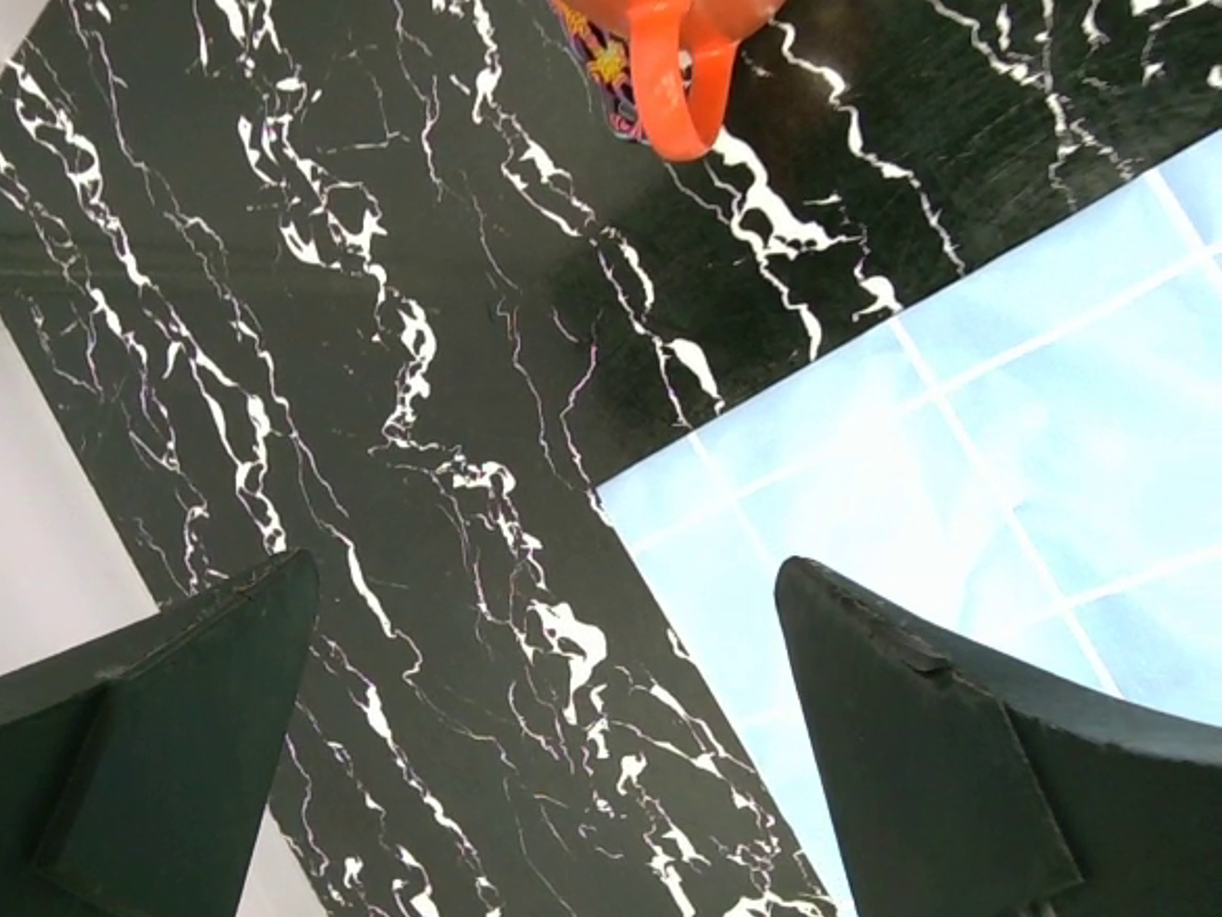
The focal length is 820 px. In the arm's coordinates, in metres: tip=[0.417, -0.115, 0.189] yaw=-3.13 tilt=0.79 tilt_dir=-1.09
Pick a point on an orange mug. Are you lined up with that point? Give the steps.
Orange mug: at (652, 17)
Where the gripper would land if lowered straight down: (745, 447)
Error right in the image ≈ -0.011 m
Error up in the image ≈ 0.122 m
Image right, in the arm's axes = (cos(yaw), sin(yaw)) = (cos(-3.13), sin(-3.13)) = (-1.000, -0.012)
Image up, in the arm's axes = (-sin(yaw), cos(yaw)) = (0.012, -1.000)
Move = error right × image right + error up × image up = -0.011 × (-1.000, -0.012) + 0.122 × (0.012, -1.000) = (0.012, -0.122) m
Goal = tip + move = (0.417, -0.115) + (0.012, -0.122) = (0.429, -0.237) m
Distance to move = √(0.012² + (-0.122)²) = 0.123 m
Lined up (within 0.02 m)? 0.123 ≥ 0.02, so no
